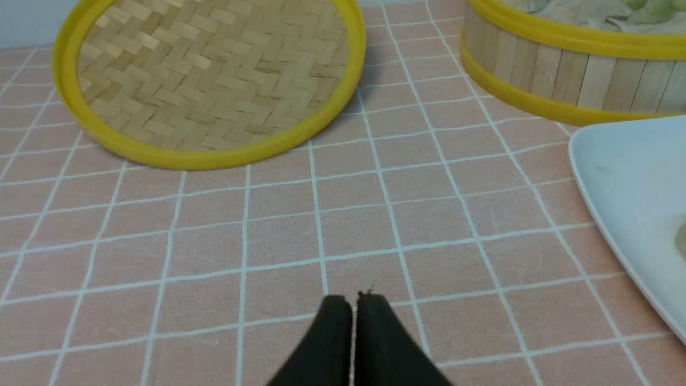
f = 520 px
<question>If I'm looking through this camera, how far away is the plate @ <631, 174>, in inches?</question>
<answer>13.5 in.</answer>
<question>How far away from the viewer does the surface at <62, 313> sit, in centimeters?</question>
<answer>29.5 cm.</answer>
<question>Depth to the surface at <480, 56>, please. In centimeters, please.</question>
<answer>43.9 cm.</answer>
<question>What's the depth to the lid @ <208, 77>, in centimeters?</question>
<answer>45.8 cm.</answer>
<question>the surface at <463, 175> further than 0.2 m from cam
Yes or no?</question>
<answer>Yes.</answer>
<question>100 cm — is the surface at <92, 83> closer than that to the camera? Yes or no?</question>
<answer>Yes.</answer>
